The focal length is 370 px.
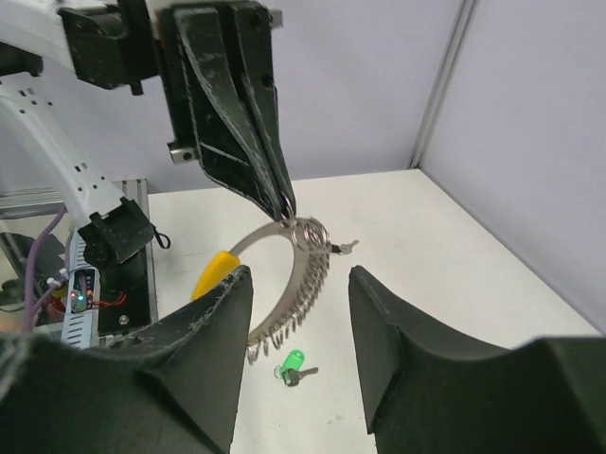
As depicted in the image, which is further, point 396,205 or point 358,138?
point 358,138

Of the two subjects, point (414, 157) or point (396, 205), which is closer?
point (396, 205)

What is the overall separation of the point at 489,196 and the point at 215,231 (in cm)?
61.7

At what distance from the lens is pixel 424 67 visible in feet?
2.914

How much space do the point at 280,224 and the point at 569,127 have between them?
0.689 meters

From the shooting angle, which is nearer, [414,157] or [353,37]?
[353,37]

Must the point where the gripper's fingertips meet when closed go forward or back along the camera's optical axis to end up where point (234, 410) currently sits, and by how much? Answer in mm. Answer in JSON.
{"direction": "back", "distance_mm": 39}

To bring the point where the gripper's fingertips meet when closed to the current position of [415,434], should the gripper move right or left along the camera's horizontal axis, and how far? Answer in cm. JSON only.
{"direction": "right", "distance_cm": 2.3}

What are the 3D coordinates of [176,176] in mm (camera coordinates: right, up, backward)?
(-294, 123, -846)

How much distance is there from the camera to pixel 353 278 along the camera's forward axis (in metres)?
0.135

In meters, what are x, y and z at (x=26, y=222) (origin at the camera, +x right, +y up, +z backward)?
(-0.558, 0.014, -0.731)

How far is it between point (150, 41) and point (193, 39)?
0.135 meters

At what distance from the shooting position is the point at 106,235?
480 millimetres

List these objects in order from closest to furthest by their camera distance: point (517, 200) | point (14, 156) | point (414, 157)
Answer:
point (14, 156)
point (517, 200)
point (414, 157)

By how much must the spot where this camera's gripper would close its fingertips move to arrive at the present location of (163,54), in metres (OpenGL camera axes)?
(-0.080, 0.119, -0.061)

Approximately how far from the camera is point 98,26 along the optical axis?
0.928ft

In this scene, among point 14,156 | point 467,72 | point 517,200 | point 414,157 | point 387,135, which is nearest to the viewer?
point 14,156

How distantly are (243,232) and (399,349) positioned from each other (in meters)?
0.664

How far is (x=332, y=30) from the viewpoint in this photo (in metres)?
0.761

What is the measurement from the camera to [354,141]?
956mm

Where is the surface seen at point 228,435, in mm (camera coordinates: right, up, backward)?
(-21, -58, -103)

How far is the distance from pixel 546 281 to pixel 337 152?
21.70 inches

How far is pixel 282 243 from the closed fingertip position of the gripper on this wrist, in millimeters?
563

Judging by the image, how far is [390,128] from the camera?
96.8cm

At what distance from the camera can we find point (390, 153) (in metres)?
1.023

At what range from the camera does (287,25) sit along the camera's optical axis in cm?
72.4
